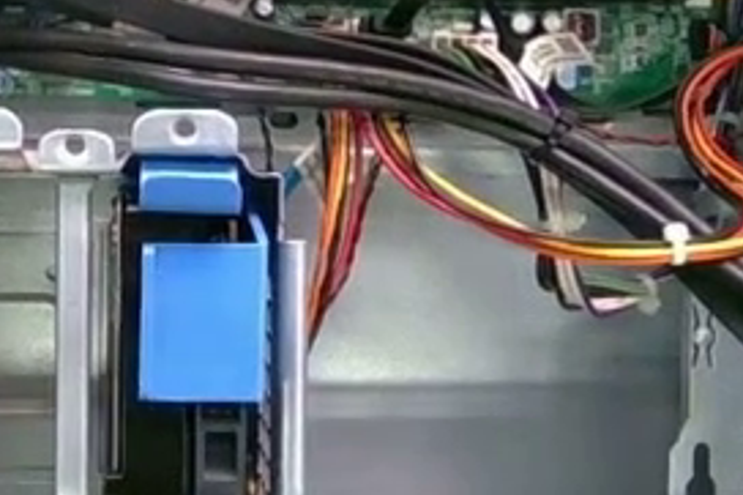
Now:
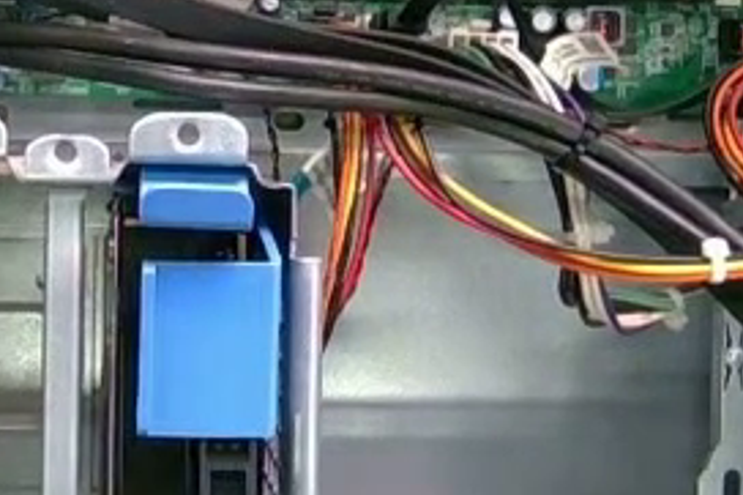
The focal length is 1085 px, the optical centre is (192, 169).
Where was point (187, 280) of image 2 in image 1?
[182, 260]
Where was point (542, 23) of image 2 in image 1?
[521, 25]
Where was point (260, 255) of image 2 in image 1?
[249, 237]
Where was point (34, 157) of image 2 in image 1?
[46, 149]
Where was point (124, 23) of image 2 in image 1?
[127, 28]
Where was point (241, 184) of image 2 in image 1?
[232, 173]
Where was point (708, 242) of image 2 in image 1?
[669, 226]
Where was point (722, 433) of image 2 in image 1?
[691, 409]
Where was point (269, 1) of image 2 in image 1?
[263, 6]
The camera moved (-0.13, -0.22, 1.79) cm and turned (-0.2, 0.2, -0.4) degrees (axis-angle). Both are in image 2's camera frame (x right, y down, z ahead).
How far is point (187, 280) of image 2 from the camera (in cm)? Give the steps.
In image 1: (182, 260)
Lens distortion: small
Corrected for the turn = (182, 260) rotated by (0.2, -0.2, 0.4) degrees = (178, 256)
Parallax in y = 256 - 280 = -24 px
Pixels from centre = 256 - 169 = 87 px
Depth = (focal length * move down - pixels from centre * move ahead) / parallax = (1085 * (-0.22) - 87 * 1.79) / (-24) = (-238.7 - 155.73) / (-24) = -394.43 / (-24) = 16.4 cm
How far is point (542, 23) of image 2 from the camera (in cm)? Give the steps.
In image 1: (521, 25)
Lens distortion: small
Corrected for the turn = (521, 25) rotated by (0.2, -0.2, 0.4) degrees = (518, 24)
Parallax in x = 518 - 542 = -24 px
Pixels from centre = 518 - 192 = 326 px
Depth = (focal length * move right - pixels from centre * move ahead) / parallax = (1085 * (-0.13) - 326 * 1.79) / (-24) = (-141.05 - 583.54) / (-24) = -724.59 / (-24) = 30.2 cm
